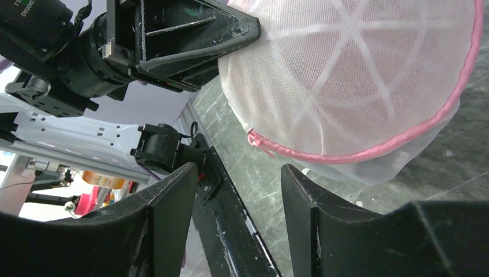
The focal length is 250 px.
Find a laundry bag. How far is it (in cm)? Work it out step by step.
Pixel: (343, 86)
Endpoints: (224, 91), (462, 91)
Span in pixels = 462 − 224 = 238 px
Physical span ≈ 14.5 cm
Distance = focal length × physical span ÷ span in pixels = 250 × 14.5 ÷ 238 = 15.2 cm
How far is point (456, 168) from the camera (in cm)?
21.4
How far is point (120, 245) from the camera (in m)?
0.06
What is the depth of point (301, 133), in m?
0.15
